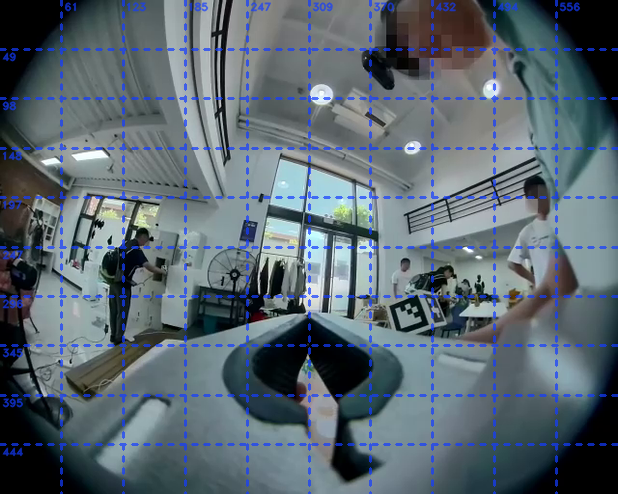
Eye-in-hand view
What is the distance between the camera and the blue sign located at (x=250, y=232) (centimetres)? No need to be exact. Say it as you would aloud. Two hundred eighty-one centimetres
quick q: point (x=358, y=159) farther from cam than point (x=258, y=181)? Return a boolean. True
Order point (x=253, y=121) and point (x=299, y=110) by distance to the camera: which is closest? Point (x=253, y=121)
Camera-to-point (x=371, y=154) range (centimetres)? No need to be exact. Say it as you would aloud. Four hundred forty-four centimetres
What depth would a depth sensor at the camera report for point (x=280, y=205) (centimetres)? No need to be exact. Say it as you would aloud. Three hundred forty-two centimetres
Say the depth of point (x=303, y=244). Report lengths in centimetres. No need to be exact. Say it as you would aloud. Three hundred fifty centimetres
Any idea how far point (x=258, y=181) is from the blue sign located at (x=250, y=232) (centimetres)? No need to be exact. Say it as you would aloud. One hundred twenty-two centimetres
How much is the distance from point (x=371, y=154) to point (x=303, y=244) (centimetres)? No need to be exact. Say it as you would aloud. Four hundred six centimetres
